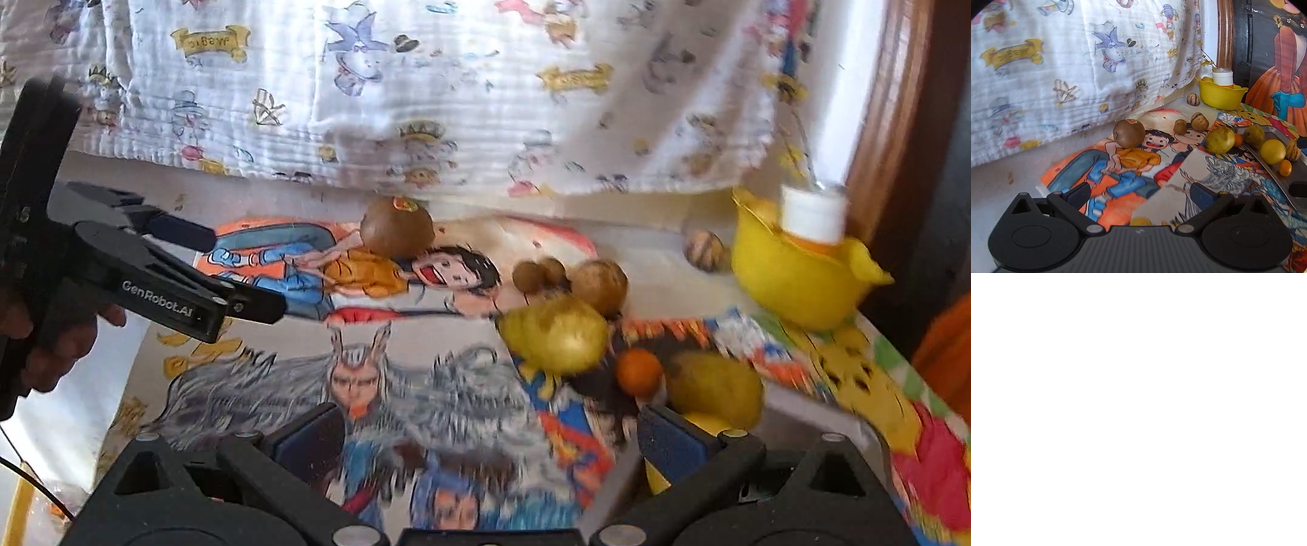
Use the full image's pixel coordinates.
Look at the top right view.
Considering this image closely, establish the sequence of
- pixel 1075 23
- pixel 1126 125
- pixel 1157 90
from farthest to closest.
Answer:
pixel 1157 90 > pixel 1126 125 > pixel 1075 23

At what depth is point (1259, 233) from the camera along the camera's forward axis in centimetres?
4.3

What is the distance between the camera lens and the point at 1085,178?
0.210 metres

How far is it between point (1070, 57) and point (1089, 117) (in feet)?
0.291

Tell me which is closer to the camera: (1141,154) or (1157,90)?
(1141,154)

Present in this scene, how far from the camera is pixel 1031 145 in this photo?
16.5 cm

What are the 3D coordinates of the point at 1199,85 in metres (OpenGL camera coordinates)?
(0.225, 0.227, -0.524)

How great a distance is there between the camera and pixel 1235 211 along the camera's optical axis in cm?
7.6

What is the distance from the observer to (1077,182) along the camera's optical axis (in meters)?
0.200

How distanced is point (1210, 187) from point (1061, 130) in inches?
8.80

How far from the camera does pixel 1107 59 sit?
180 mm

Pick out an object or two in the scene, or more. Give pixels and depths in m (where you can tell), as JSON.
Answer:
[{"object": "smooth metal tray", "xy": [1298, 168]}, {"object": "glossy yellow plastic bowl", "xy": [1221, 96], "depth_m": 0.473}, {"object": "brown fruit", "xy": [1128, 133], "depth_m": 0.274}, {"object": "crinkled cotton cloth", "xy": [1055, 73], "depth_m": 0.142}]

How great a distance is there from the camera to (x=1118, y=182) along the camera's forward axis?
20.9cm

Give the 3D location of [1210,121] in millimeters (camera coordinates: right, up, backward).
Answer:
(211, 72, -429)

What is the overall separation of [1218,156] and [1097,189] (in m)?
0.221

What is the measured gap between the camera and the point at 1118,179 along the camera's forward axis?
0.707 feet

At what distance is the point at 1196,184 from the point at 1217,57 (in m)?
0.695

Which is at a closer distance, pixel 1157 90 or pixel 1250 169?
pixel 1250 169
